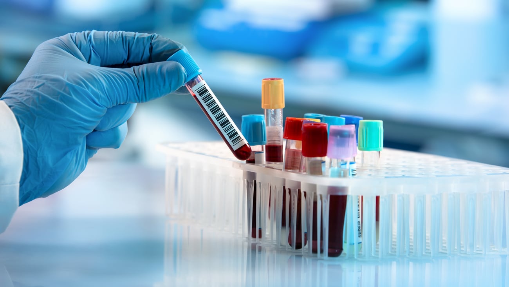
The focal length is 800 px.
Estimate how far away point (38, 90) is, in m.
0.51
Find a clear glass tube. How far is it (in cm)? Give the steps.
Position in the image: (219, 117)
Opposite edges: (191, 79), (247, 157)
Size in pixels = √((247 - 191)² + (157 - 79)²) = 96 px
Physical size ≈ 6.5 cm
Depth = focal length · physical size / size in pixels = 800 · 6.5 / 96 = 54.2 cm
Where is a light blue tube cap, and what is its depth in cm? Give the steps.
Position in the image: (186, 64)
Opposite edges: (176, 51), (196, 76)
Size in pixels = √((196 - 176)² + (76 - 51)²) = 32 px
Physical size ≈ 2.1 cm
Depth = focal length · physical size / size in pixels = 800 · 2.1 / 32 = 52.5 cm
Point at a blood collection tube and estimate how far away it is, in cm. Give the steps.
Position in the image: (314, 165)
Opposite edges: (313, 122), (315, 251)
Size in pixels = √((315 - 313)² + (251 - 122)²) = 129 px
Physical size ≈ 8.0 cm
Depth = focal length · physical size / size in pixels = 800 · 8.0 / 129 = 49.6 cm
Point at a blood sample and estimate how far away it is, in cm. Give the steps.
Position in the image: (339, 202)
Opposite edges: (341, 125), (348, 253)
Size in pixels = √((348 - 341)² + (253 - 125)²) = 128 px
Physical size ≈ 7.9 cm
Depth = focal length · physical size / size in pixels = 800 · 7.9 / 128 = 49.4 cm
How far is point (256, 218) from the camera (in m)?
0.55
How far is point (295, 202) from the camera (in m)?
0.52
